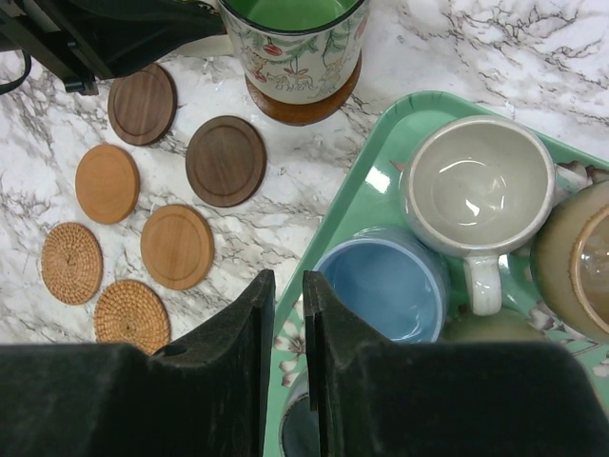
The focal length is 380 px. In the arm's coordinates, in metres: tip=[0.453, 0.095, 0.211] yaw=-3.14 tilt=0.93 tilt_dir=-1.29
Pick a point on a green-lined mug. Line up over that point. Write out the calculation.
Green-lined mug: at (297, 48)
Spot straight below the gripper: (364, 251)
Gap right in the image ≈ -0.021 m
Gap up in the image ≈ 0.125 m
Image right, in the arm's axes = (cos(yaw), sin(yaw)) = (cos(-3.14), sin(-3.14)) = (-1.000, -0.002)
Image up, in the arm's axes = (-sin(yaw), cos(yaw)) = (0.002, -1.000)
Move = gap right × image right + gap up × image up = -0.021 × (-1.000, -0.002) + 0.125 × (0.002, -1.000) = (0.021, -0.125) m
New position = tip + move = (0.453, 0.095) + (0.021, -0.125) = (0.474, -0.030) m
Distance to move = √(0.021² + (-0.125)²) = 0.127 m
Lined up to begin with (within 0.02 m)? 0.127 ≥ 0.02, so no
